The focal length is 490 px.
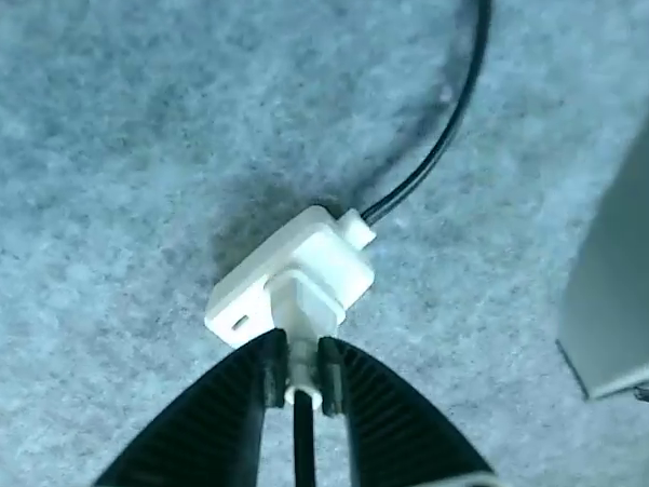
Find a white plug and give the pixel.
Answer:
(305, 302)

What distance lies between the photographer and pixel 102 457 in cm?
19.8

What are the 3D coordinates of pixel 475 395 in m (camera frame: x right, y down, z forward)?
(0.061, 0.062, 0.195)

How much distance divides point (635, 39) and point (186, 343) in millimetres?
173

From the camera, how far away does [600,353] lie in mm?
188

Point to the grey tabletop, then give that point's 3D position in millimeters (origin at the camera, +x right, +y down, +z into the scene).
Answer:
[110,119], at (-60, -35, 141)

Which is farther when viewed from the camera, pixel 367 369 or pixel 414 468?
pixel 367 369

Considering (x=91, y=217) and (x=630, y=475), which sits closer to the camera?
(x=91, y=217)

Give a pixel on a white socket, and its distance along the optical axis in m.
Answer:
[262, 280], 0.146 m

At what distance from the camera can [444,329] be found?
0.180 m

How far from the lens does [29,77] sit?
5.30 inches

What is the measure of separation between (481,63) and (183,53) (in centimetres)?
8.3

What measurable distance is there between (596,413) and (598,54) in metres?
0.146

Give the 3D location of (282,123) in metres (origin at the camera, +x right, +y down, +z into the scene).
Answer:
(-0.012, -0.035, 0.144)

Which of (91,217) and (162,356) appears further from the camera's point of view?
(162,356)

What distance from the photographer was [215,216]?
0.155 meters

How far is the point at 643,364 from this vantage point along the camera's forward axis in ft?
0.629

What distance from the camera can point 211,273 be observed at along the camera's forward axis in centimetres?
16.4

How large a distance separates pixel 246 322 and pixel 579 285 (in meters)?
0.119

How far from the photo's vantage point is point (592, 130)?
15.0 centimetres
